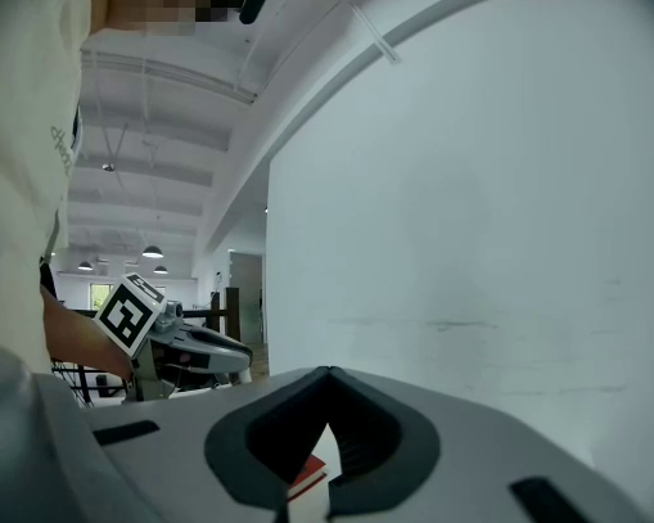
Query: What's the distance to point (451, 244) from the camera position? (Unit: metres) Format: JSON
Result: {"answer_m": 0.399}
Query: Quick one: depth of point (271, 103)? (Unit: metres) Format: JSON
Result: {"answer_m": 1.356}
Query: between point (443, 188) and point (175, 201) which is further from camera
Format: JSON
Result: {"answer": "point (175, 201)"}
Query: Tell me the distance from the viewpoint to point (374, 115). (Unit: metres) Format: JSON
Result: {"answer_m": 0.596}
